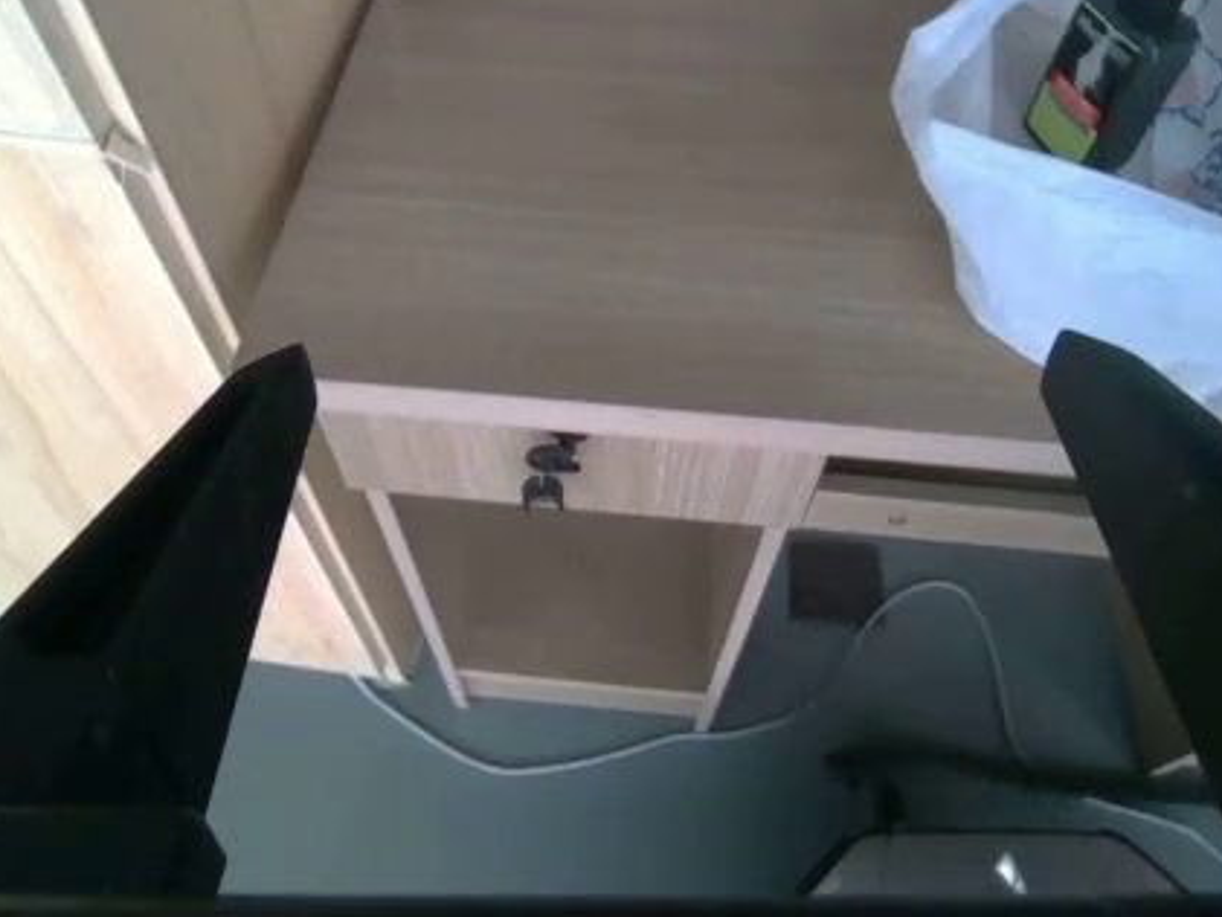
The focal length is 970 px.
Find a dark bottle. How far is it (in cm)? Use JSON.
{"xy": [1130, 36], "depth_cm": 50.9}
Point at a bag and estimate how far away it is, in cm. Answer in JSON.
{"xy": [1208, 253], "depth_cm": 42.5}
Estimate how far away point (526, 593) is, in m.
1.064
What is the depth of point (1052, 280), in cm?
44.4
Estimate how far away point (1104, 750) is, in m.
1.081
